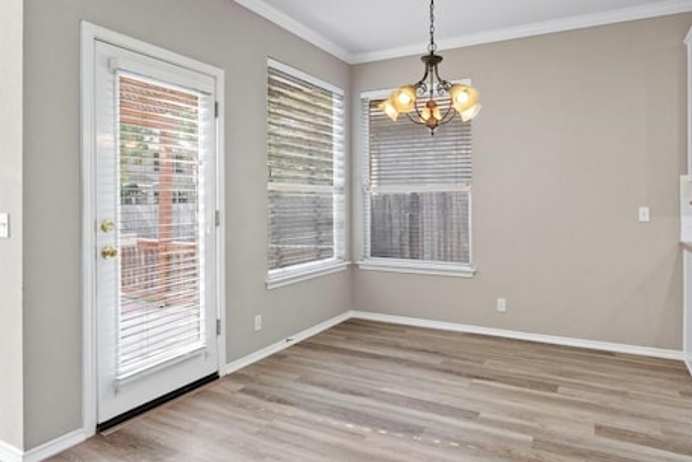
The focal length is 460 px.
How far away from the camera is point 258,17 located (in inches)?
147

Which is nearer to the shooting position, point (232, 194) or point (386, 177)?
point (232, 194)

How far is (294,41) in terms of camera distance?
413 centimetres

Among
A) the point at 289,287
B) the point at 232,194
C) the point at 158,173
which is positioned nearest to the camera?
the point at 158,173

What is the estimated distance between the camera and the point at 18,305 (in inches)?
94.0

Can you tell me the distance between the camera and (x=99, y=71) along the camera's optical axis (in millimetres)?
2630

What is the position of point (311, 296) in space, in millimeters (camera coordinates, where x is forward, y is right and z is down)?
(4487, -316, 615)

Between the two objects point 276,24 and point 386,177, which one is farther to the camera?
point 386,177

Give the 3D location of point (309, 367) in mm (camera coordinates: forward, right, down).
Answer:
(3679, -268, 1053)

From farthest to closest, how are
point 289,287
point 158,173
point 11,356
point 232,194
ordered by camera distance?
point 289,287 > point 232,194 > point 158,173 > point 11,356

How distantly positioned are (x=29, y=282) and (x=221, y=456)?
1.27 meters

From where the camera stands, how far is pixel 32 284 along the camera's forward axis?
241 centimetres

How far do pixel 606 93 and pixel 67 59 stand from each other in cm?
387

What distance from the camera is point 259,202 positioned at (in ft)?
12.5

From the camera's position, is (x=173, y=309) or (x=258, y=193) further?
(x=258, y=193)

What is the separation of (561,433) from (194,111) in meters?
3.03

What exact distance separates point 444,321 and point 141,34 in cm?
351

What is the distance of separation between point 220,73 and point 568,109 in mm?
2903

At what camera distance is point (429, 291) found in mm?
4668

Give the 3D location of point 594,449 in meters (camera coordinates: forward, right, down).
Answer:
(2.36, 1.30, 1.14)

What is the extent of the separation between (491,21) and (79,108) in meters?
3.24

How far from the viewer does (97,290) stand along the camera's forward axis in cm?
267

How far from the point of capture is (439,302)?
182 inches
